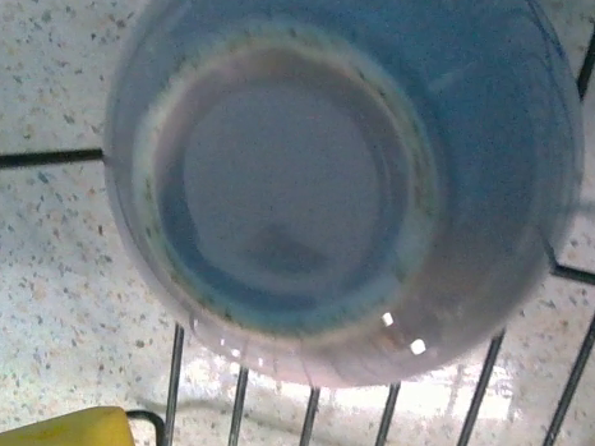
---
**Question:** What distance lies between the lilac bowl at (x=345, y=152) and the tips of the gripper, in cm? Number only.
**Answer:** 5.2

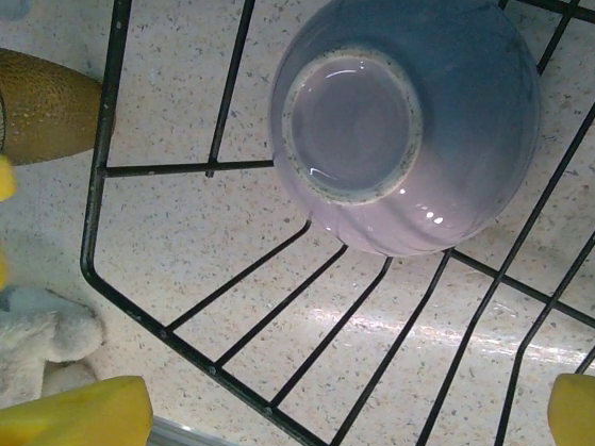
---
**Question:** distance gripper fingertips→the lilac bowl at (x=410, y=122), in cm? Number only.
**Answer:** 8.1

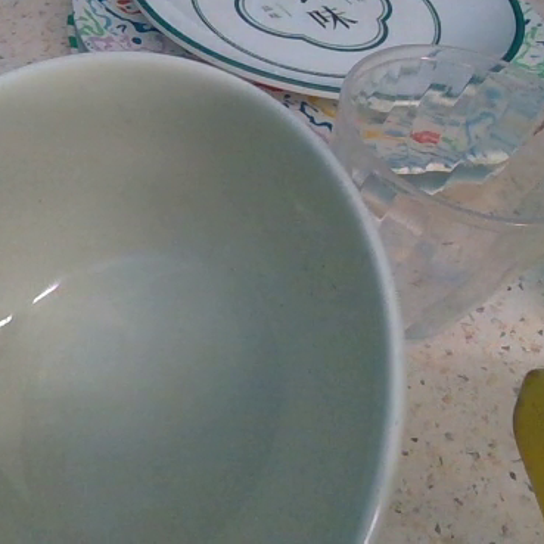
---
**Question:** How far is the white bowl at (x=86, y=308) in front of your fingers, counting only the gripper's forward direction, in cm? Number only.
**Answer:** 3.7

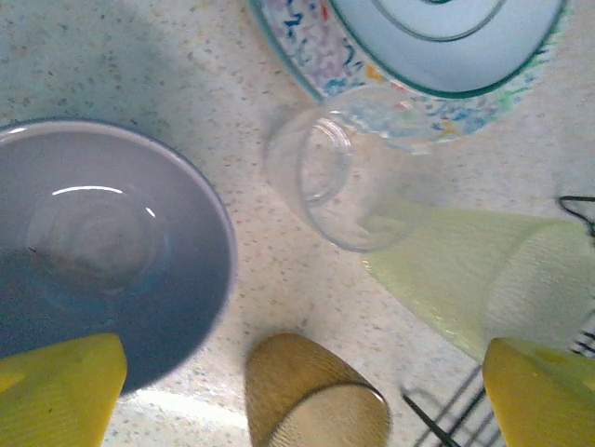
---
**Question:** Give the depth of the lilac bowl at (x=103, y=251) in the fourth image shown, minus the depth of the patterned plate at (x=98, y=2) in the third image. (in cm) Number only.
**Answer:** -9.2

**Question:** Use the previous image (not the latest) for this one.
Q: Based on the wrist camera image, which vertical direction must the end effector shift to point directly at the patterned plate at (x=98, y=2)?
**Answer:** up

